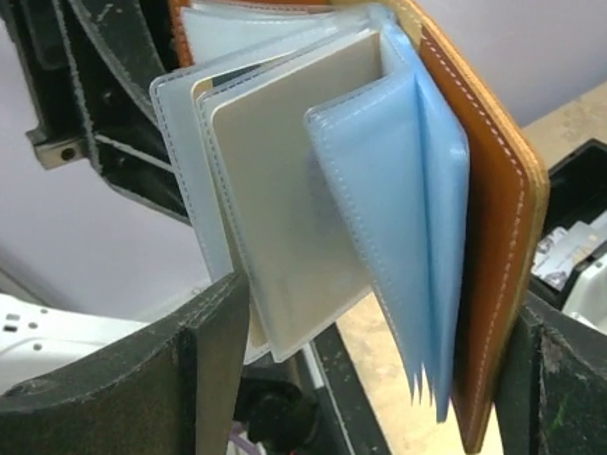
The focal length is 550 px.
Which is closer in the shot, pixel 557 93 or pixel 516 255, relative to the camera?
pixel 516 255

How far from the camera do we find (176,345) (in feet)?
0.326

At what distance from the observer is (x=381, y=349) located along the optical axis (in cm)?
60.9

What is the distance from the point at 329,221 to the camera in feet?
0.463

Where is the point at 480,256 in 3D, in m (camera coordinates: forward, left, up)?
(0.107, -0.035, -0.006)

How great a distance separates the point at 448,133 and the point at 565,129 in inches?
27.43

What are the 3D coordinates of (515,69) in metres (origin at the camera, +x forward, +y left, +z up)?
(0.729, -0.293, 0.219)

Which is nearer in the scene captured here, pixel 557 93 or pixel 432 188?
pixel 432 188

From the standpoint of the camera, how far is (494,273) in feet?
0.336

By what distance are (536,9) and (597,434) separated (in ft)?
2.428

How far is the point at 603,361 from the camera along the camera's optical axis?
0.264ft

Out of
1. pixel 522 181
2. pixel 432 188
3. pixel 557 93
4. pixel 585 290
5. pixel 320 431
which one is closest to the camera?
pixel 522 181

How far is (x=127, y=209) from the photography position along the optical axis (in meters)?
0.712

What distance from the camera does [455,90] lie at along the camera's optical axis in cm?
10.3

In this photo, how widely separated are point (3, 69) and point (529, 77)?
0.641 meters

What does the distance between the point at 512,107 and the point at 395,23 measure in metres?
0.716

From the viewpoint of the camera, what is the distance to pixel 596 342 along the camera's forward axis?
0.293ft
